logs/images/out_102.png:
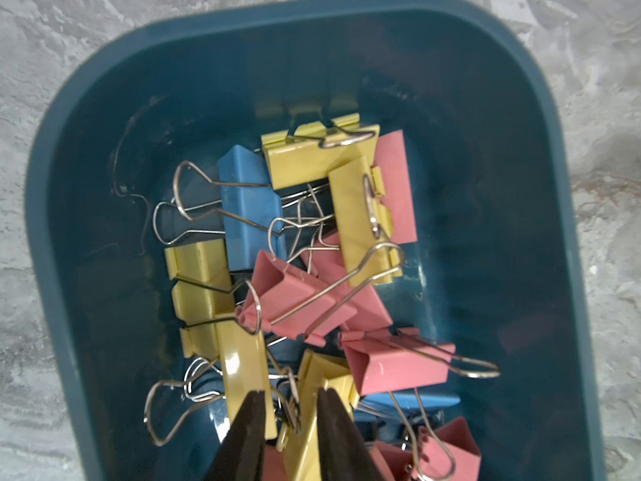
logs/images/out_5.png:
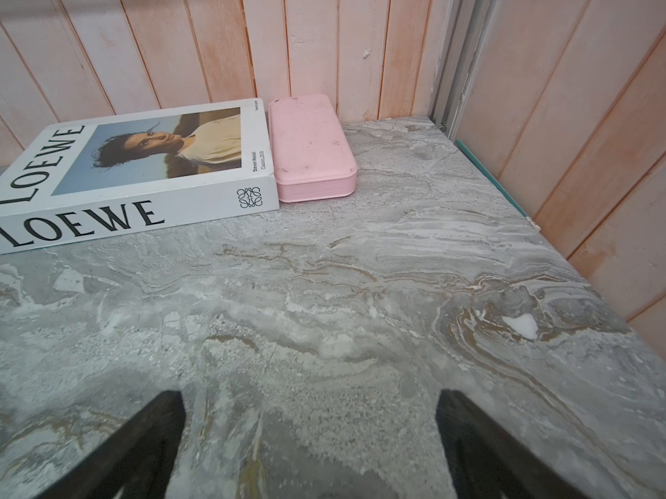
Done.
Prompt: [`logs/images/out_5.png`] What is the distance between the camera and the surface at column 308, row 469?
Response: 5.9 inches.

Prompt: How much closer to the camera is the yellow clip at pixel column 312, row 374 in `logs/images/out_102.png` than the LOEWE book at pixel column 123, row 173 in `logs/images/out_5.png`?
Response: 5.4 inches.

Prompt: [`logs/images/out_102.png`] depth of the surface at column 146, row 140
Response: 3.6 inches.

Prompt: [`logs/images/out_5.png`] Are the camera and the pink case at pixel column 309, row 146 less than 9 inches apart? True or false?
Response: False.

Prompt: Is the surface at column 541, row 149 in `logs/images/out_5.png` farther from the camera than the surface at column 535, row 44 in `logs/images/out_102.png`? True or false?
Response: True.

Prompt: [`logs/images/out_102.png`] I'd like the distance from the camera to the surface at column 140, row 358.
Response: 3.7 inches.

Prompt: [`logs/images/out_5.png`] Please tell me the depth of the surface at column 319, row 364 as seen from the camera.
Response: 7.4 inches.

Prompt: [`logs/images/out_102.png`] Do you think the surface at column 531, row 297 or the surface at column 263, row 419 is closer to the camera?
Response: The surface at column 263, row 419.

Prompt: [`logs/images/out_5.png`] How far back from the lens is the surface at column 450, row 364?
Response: 7.5 inches.

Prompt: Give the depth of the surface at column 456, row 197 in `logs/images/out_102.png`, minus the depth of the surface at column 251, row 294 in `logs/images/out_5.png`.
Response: -3.8 inches.

